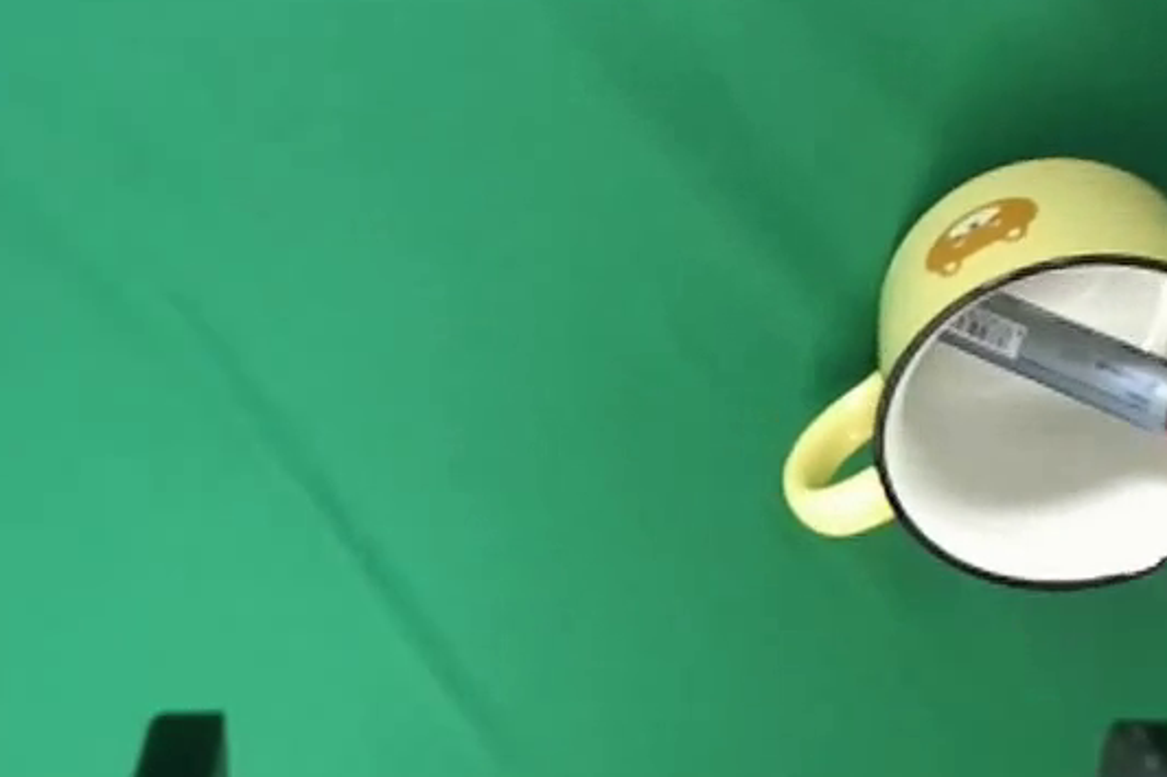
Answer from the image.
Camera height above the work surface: 46 cm
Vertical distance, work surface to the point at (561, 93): 0 cm
